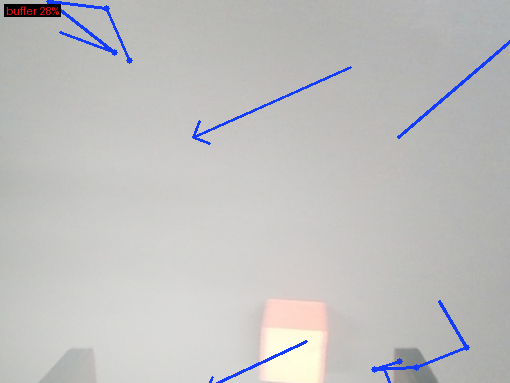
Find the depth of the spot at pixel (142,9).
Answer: Approximately 49.4 centimetres.
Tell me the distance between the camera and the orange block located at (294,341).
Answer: Approximately 50.8 centimetres.
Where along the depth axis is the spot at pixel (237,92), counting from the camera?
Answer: Approximately 50.6 centimetres.
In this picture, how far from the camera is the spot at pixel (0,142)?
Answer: Approximately 54.3 centimetres.
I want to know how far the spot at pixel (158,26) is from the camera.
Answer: Approximately 49.7 centimetres.
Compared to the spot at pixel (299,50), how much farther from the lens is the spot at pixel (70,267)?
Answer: Approximately 8.3 centimetres.
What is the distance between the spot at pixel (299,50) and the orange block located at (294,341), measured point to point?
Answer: Approximately 28.8 centimetres.
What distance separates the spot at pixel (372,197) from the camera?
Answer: Approximately 52.2 centimetres.
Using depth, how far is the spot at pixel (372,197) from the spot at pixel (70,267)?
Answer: Approximately 34.2 centimetres.
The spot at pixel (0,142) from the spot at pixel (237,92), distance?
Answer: Approximately 26.0 centimetres.
